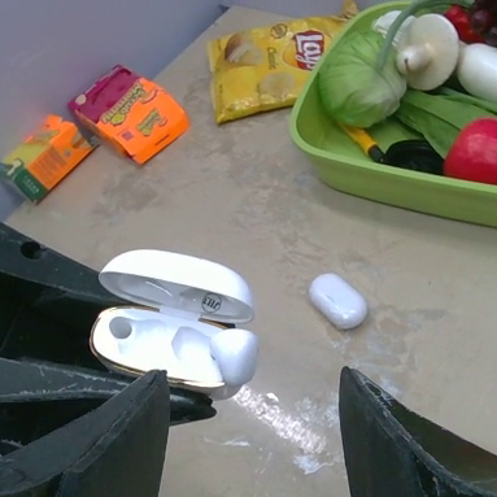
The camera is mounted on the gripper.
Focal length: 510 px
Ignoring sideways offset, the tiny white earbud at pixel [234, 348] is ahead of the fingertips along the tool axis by 1.1 cm.
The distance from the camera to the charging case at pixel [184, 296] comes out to 17.3 cm.
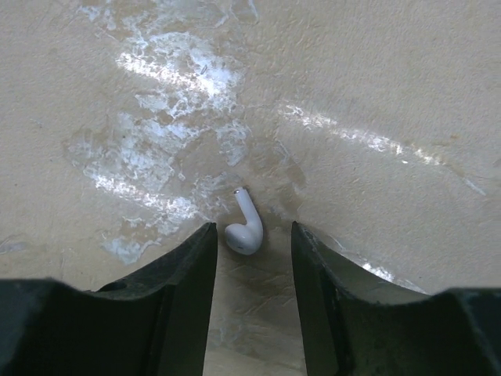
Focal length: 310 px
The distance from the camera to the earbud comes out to 15.1 cm.
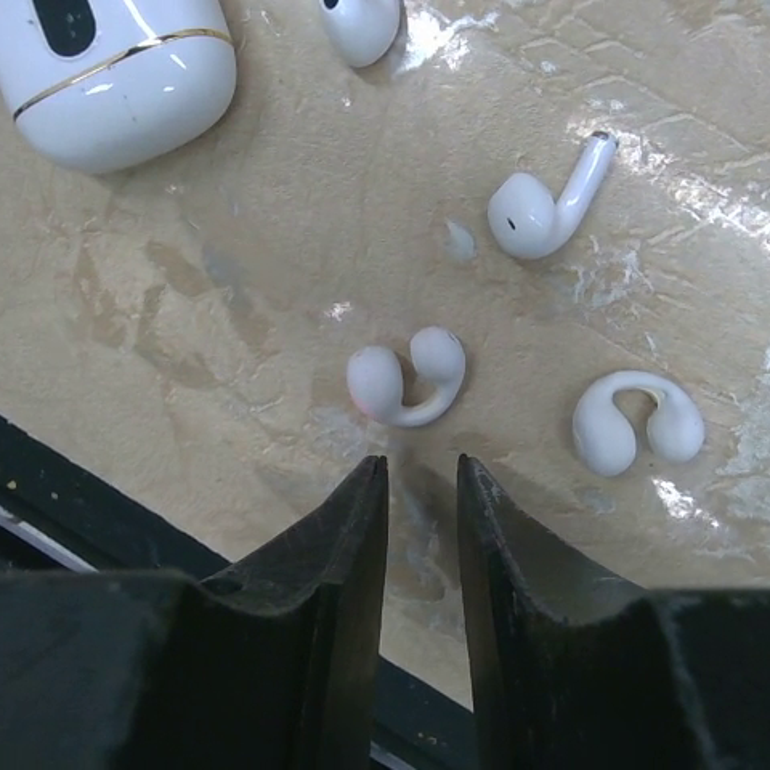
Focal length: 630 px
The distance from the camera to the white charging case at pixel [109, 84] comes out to 12.9 cm.
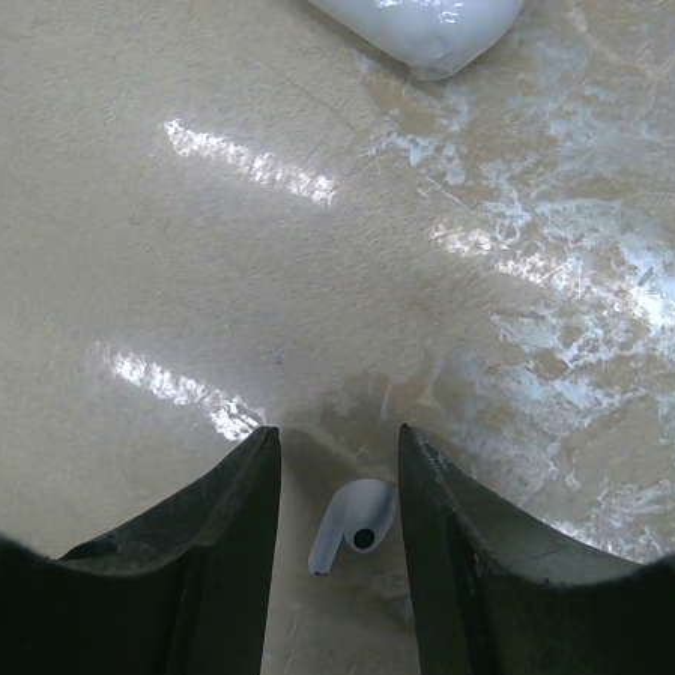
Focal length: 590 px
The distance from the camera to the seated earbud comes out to 15.5 cm.
